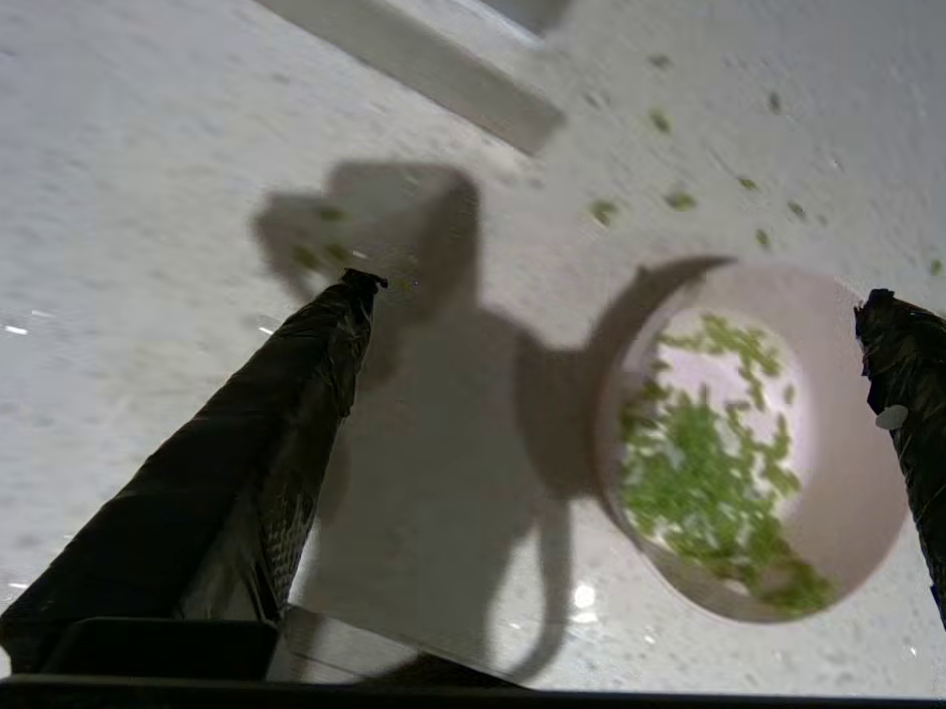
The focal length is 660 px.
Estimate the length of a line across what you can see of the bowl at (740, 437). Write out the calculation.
True span ≈ 12.4 cm
Edges: (702, 274), (784, 620)
Span in pixels = √((784 - 702)² + (620 - 274)²) = 356 px
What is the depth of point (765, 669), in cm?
26.6
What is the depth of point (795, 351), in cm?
26.6
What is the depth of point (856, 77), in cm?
29.8
